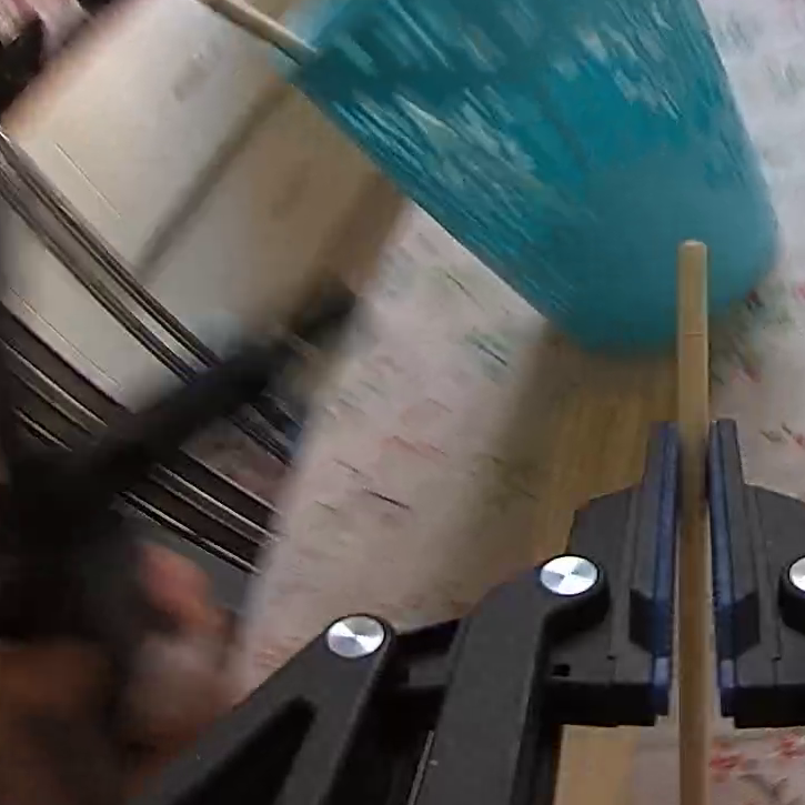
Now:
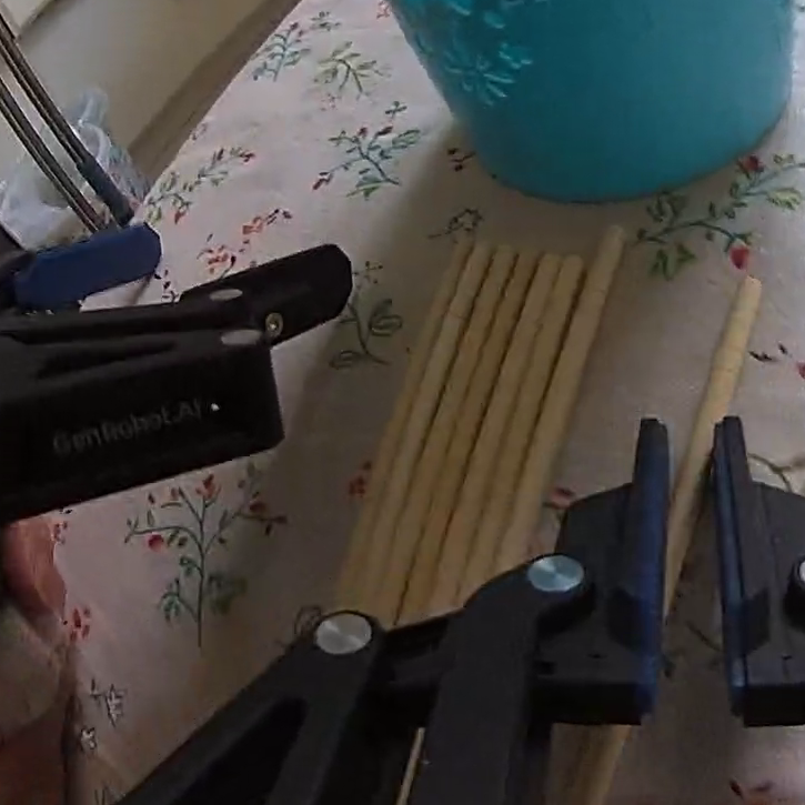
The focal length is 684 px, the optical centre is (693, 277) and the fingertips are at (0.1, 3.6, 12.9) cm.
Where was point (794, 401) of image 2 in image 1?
[795, 462]
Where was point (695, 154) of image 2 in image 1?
[709, 308]
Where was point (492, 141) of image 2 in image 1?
[574, 330]
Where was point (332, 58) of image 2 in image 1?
[440, 275]
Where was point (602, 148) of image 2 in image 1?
[641, 323]
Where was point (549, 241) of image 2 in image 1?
[621, 393]
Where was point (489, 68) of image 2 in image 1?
[554, 291]
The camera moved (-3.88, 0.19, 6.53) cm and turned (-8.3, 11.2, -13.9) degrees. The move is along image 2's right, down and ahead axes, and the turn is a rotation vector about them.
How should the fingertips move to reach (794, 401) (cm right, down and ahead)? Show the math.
Same point in image 1: (795, 462)
Lens distortion: small
Corrected for the turn = (795, 462) rotated by (8.3, -11.2, 13.9) degrees = (627, 361)
Disparity in x = 627 - 794 = -167 px
Pixels from centre = 627 - 693 = -66 px
Depth = (focal length * move right - pixels from centre * move ahead) / disparity = (684 * (-3.88) - (-66) * 6.53) / (-167) = (-2653.92 - (-430.98)) / (-167) = -2222.94 / (-167) = 13.3 cm
Right of the camera = (x - centre x) * depth / focal length = (794 - 693) * 13.3 / 684 = 2.0 cm
Down from the camera = (y - centre y) * depth / focal length = (401 - 277) * 13.3 / 684 = 2.4 cm
From the fingertips = (right, down, depth) - fingertips = (2.0, 2.4, 13.3) - (0.1, 3.6, 12.9) = (1.9, -1.2, 0.4) cm
Between the fingers? maybe
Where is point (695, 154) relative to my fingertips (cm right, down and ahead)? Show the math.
Same point in image 1: (709, 308)
Lens distortion: small
Corrected for the turn = (709, 308) rotated by (8.3, -11.2, 13.9) degrees = (579, 196)
Disparity in x = 579 - 695 = -116 px
Pixels from centre = 579 - 693 = -114 px
Depth = (focal length * move right - pixels from centre * move ahead) / disparity = (684 * (-3.88) - (-114) * 6.53) / (-116) = (-2653.92 - (-744.42)) / (-116) = -1909.5 / (-116) = 16.5 cm
Right of the camera = (x - centre x) * depth / focal length = (695 - 693) * 16.5 / 684 = 0.0 cm
Down from the camera = (y - centre y) * depth / focal length = (154 - 277) * 16.5 / 684 = -3.0 cm
From the fingertips = (right, down, depth) - fingertips = (0.0, -3.0, 16.5) - (0.1, 3.6, 12.9) = (-0.1, -6.6, 3.6) cm
Between the fingers? no
